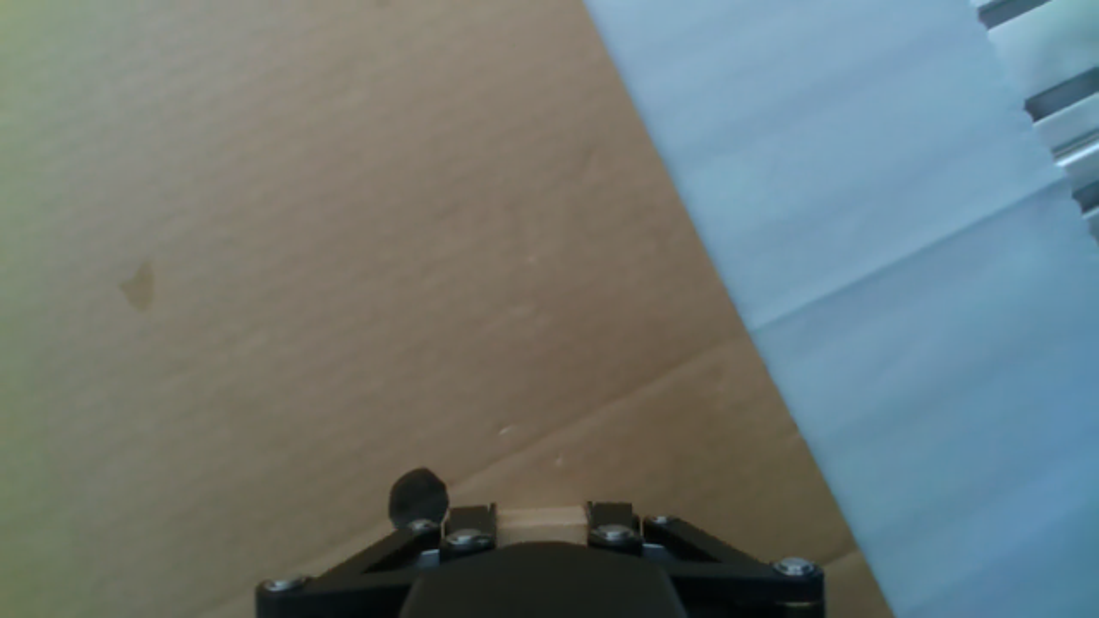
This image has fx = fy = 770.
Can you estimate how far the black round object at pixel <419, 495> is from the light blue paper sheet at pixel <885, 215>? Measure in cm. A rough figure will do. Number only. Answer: 20
